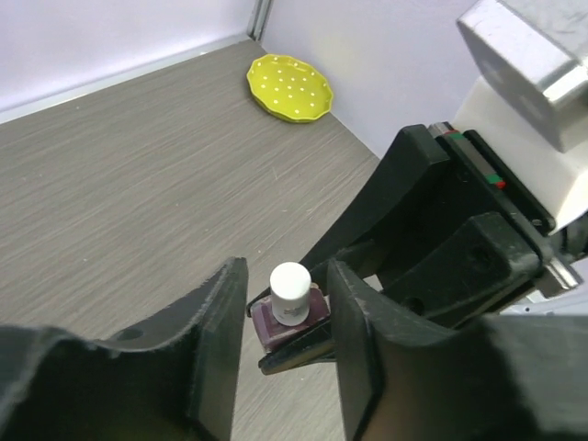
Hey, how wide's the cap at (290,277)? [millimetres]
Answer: about 14 mm
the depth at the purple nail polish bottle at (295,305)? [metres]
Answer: about 0.141 m
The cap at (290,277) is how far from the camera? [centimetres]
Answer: about 13.7 cm
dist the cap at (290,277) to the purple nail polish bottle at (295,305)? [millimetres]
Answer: about 12 mm
